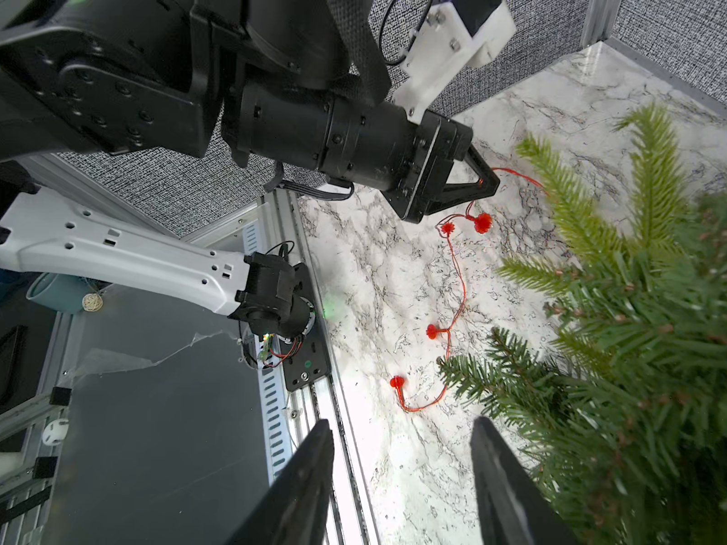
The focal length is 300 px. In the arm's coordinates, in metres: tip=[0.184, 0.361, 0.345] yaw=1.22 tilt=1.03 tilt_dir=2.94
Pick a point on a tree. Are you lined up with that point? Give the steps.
Tree: pixel (677, 314)
Spot straight below the gripper: (465, 459)
Error right in the image: about 0.107 m
Error up in the image: about 0.043 m
Image right, in the arm's axes = (cos(yaw), sin(yaw)) = (cos(1.22), sin(1.22)) = (0.344, 0.939)
Image up, in the arm's axes = (-sin(yaw), cos(yaw)) = (-0.939, 0.344)
Move = error right * image right + error up * image up = 0.107 * (0.344, 0.939) + 0.043 * (-0.939, 0.344) = (-0.004, 0.115) m
Goal = tip + move = (0.184, 0.361) + (-0.004, 0.115) = (0.180, 0.476) m
Distance to move = sqrt((-0.004)^2 + 0.115^2) = 0.115 m
Lined up (within 0.02 m)? 0.115 >= 0.02, so no
